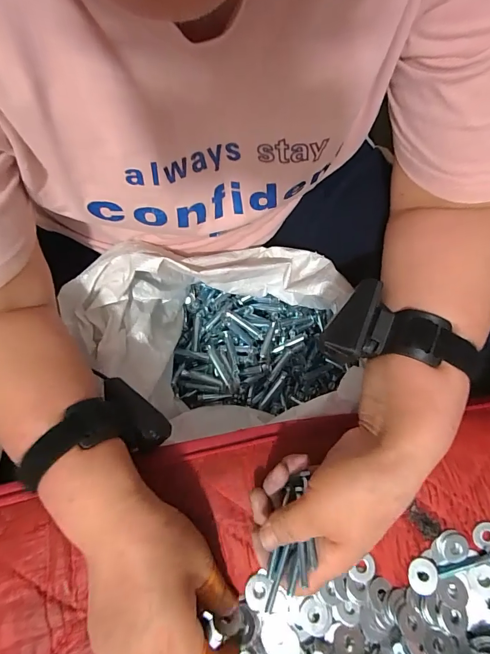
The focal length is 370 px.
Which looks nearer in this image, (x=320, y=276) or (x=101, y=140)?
(x=101, y=140)

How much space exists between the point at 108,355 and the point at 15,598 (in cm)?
19.8

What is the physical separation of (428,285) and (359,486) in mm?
145

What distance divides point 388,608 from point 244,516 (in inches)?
4.92

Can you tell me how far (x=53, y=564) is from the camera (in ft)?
0.960

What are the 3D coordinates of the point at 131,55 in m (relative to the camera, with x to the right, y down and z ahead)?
(-0.062, -0.148, 0.198)

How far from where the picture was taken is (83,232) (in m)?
0.399

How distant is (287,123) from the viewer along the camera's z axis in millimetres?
239

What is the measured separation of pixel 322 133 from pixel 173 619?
31.9cm

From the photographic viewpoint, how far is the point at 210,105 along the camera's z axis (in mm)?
231

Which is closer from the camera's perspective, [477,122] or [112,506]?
[477,122]

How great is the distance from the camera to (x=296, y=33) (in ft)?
0.644

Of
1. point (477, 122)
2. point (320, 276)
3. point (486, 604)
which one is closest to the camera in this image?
point (477, 122)

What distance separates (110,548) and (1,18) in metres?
0.292

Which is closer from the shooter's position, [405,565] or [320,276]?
[405,565]

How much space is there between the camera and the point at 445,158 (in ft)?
0.799

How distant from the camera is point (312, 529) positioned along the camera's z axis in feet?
0.774

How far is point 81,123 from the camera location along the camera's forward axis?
208 millimetres

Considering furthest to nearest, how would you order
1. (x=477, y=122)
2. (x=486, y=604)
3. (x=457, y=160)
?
(x=486, y=604) → (x=457, y=160) → (x=477, y=122)

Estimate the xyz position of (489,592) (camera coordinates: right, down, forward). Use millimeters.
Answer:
(186, 201, 283)

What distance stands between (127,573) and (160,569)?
0.019 meters

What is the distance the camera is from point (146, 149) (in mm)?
227

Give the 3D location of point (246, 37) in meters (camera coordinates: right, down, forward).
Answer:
(0.001, -0.162, 0.201)
